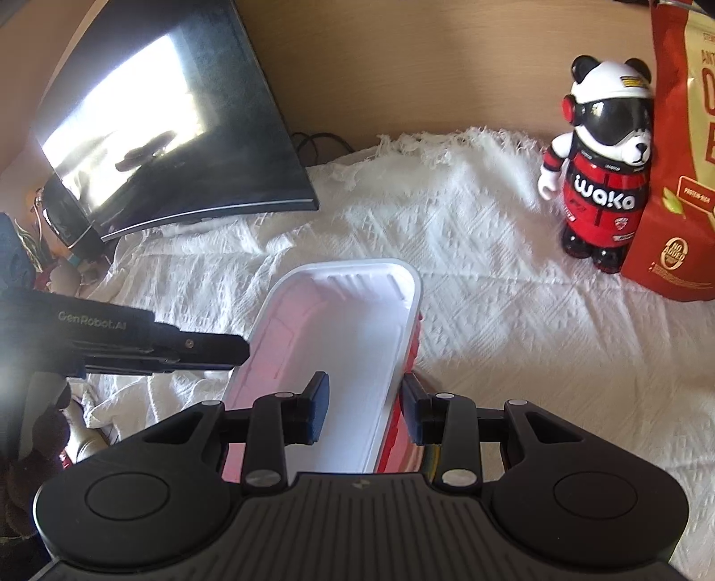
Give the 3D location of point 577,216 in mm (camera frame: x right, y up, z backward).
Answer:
(229, 88, -289)

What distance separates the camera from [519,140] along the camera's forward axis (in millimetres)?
340

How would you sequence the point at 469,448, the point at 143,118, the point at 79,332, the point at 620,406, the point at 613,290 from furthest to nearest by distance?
the point at 143,118
the point at 613,290
the point at 620,406
the point at 79,332
the point at 469,448

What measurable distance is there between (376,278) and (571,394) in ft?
0.784

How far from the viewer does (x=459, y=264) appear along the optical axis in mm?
385

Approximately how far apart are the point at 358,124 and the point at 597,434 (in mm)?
488

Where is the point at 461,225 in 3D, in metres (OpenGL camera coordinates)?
(0.125, 0.093, -0.391)

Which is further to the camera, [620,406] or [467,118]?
[467,118]

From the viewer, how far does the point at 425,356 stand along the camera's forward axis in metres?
0.346

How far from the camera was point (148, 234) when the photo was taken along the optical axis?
0.649m

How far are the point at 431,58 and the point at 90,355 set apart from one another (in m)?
0.431

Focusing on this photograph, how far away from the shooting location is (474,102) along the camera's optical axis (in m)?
0.344

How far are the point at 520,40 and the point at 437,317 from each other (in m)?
0.337

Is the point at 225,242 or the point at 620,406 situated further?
the point at 225,242

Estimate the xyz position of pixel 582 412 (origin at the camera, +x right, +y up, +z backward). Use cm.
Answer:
(21.3, -10.7, -25.3)

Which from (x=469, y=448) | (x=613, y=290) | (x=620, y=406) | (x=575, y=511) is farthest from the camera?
(x=613, y=290)

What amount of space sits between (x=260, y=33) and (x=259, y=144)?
0.612 feet

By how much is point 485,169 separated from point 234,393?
1.225 ft

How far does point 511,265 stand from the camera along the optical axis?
36.1cm

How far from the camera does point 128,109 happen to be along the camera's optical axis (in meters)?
0.360

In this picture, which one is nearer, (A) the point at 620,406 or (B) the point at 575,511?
(B) the point at 575,511

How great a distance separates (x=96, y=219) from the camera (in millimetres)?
675

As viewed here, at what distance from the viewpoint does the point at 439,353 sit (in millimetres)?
342
